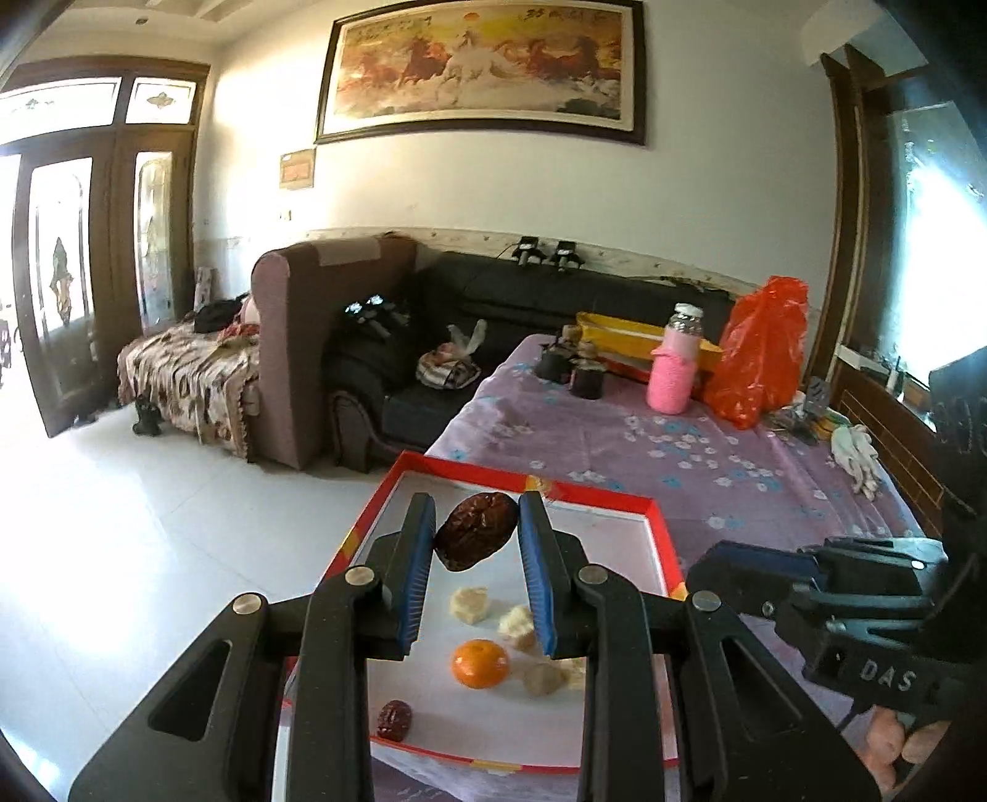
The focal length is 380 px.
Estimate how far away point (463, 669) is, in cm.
18.2
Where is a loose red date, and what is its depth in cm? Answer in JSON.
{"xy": [393, 720], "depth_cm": 15.3}
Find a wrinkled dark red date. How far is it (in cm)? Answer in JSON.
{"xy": [475, 535], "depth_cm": 11.2}
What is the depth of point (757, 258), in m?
1.492
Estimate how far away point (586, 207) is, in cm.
167.7
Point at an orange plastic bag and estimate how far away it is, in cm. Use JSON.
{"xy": [762, 352], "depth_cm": 53.0}
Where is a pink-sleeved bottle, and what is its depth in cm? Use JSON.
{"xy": [676, 364], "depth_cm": 55.9}
